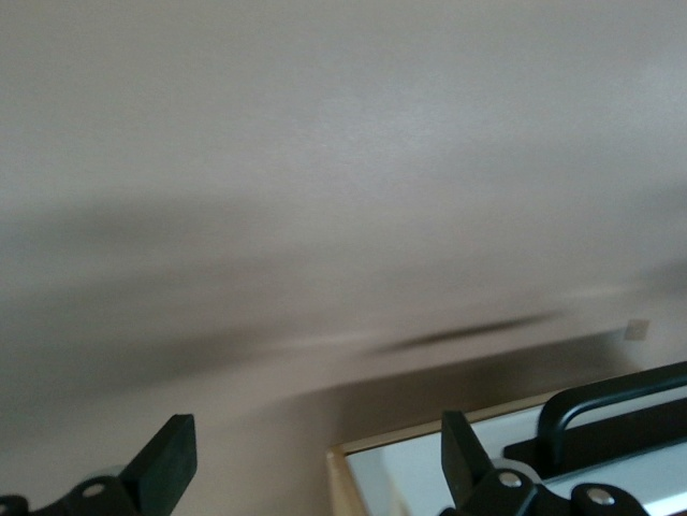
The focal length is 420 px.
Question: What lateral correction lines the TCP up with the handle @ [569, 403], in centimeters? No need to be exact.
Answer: 15 cm right, approximately.

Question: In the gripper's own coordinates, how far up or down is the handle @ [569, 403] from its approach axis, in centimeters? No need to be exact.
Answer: You'd move 3 cm down.

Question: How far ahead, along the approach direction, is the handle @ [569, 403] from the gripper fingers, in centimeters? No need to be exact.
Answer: I'd say 9 cm.

